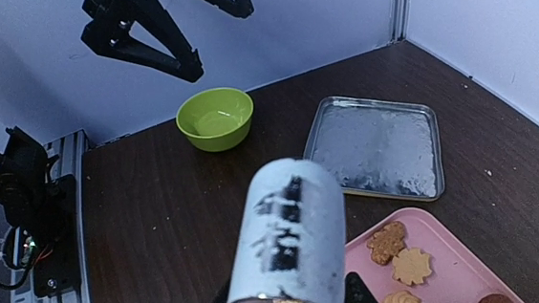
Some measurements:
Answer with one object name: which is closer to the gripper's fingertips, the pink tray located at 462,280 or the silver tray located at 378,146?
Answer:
the pink tray
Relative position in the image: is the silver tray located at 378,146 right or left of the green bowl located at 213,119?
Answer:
right
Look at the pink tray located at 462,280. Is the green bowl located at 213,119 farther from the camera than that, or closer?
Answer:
farther
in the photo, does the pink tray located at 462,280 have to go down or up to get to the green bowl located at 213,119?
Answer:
up
